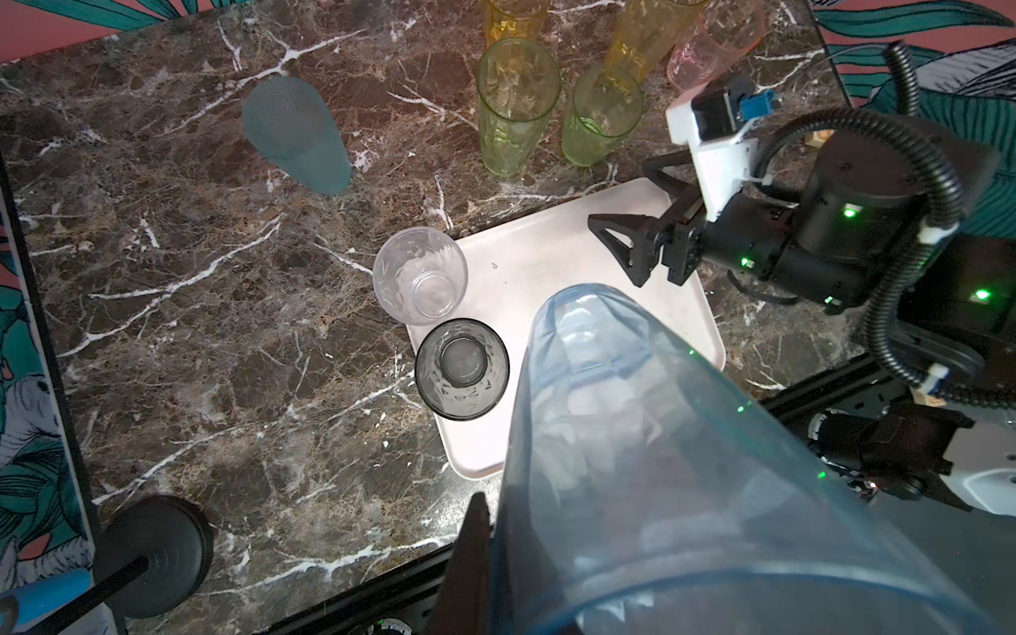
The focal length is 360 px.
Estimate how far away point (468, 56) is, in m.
0.492
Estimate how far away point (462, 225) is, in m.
0.468
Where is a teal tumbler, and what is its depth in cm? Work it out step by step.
Pixel: (291, 128)
Endpoints: (276, 165), (327, 106)
Apparent size = √((327 − 276)² + (165 − 106)²) = 78 px
Actual size ≈ 7.4 cm
Distance from the camera = focal length × actual size / apparent size = 360 × 7.4 / 78 = 34.2 cm
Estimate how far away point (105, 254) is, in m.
0.424
